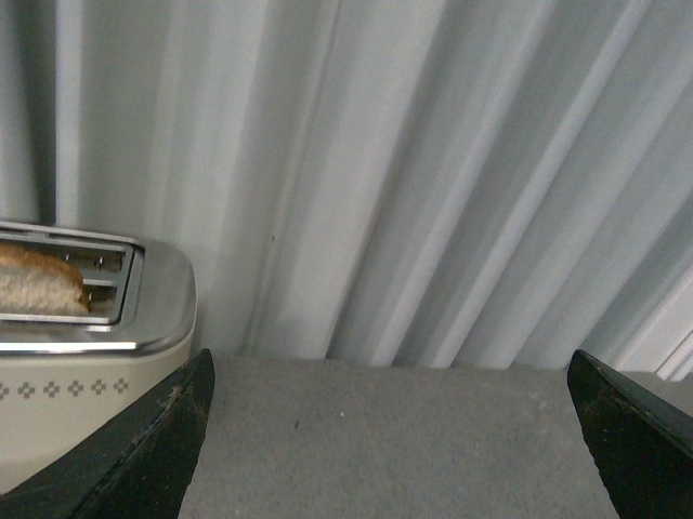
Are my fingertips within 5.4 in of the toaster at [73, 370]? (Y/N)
N
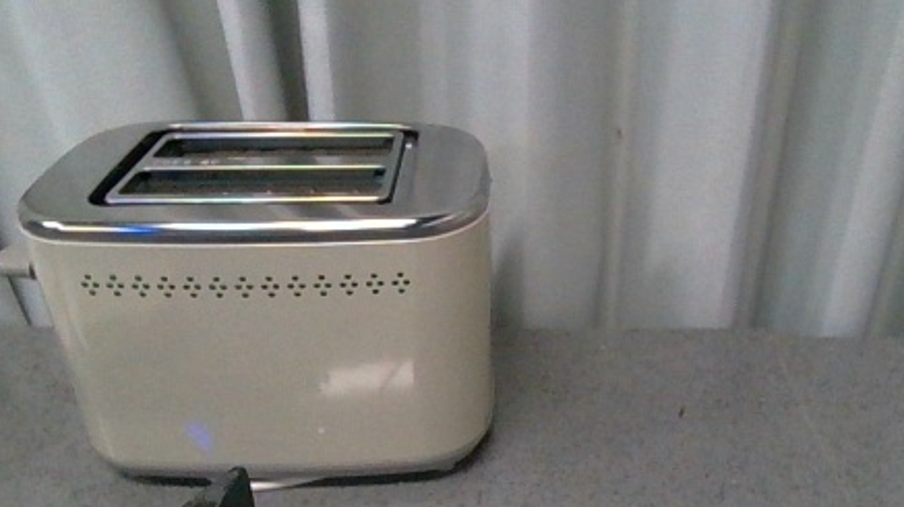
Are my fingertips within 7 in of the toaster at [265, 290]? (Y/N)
N
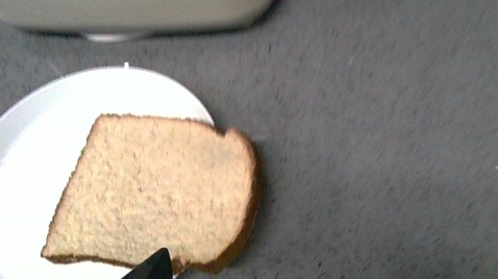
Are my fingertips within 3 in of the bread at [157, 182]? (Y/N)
N
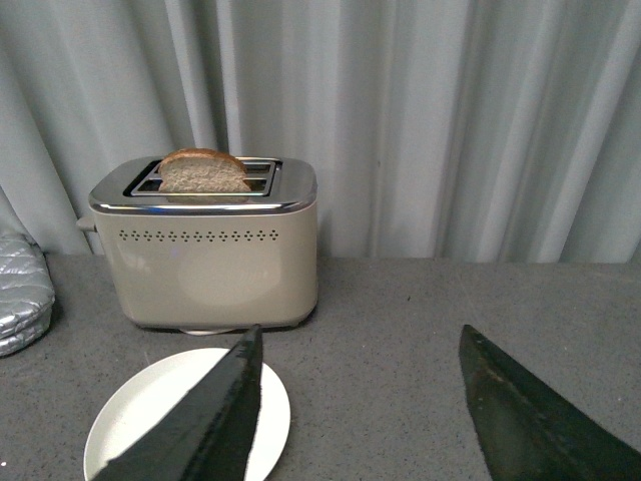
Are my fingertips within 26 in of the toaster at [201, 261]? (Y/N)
Y
